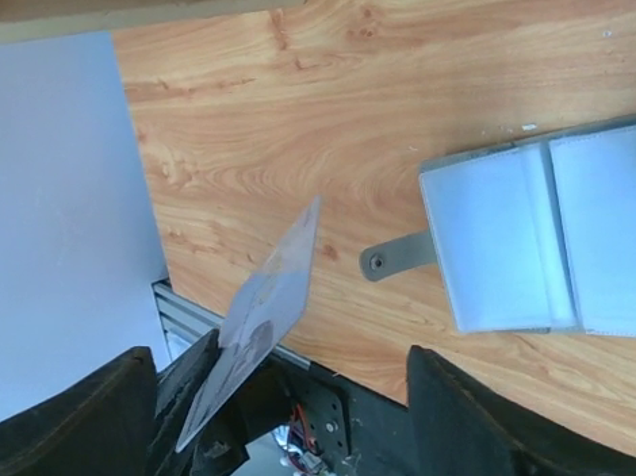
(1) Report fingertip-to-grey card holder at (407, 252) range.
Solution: The gap is 0.225 meters.
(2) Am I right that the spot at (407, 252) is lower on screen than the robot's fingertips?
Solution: No.
